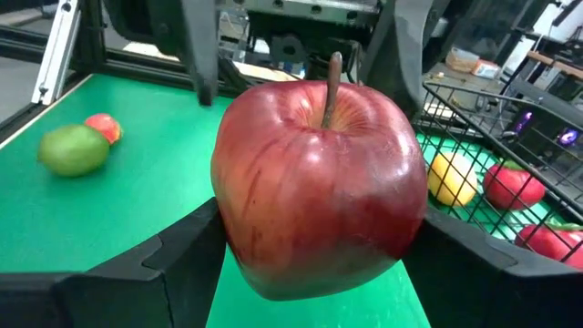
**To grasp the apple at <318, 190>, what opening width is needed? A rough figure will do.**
Maybe 6 centimeters.

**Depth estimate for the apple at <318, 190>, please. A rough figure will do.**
Around 7 centimeters.

